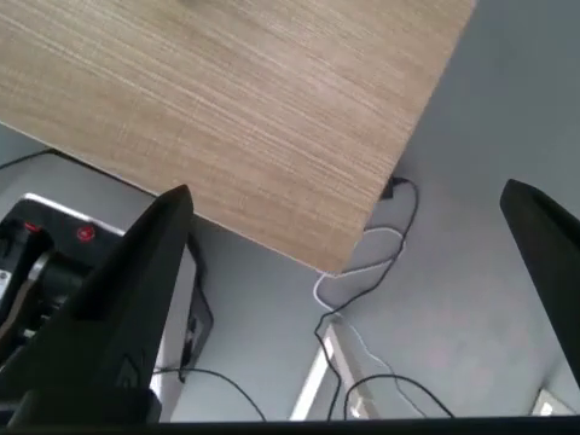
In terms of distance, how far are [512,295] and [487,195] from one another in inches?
12.17

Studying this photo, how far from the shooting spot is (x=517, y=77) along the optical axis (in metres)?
1.022

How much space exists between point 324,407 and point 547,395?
678mm

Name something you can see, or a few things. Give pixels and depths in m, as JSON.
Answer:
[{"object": "wooden counter", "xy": [231, 98], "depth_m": 0.283}]

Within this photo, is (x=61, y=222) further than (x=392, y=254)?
No

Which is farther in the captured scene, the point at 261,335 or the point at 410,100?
the point at 261,335

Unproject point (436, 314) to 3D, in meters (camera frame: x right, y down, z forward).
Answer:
(0.416, 0.275, 1.089)

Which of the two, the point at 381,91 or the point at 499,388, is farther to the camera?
the point at 499,388

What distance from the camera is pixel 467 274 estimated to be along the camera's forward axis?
1.082 metres

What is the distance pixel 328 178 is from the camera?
0.295m

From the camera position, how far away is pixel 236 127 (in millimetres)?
287

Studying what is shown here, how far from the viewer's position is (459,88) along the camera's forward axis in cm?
102.1

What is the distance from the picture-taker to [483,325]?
3.621 ft

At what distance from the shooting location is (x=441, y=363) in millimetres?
1106

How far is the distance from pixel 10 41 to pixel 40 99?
1.58 inches

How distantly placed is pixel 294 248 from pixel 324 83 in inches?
4.87

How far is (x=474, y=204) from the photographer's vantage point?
3.467 ft

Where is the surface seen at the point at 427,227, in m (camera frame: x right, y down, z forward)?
(0.375, 0.028, 1.053)
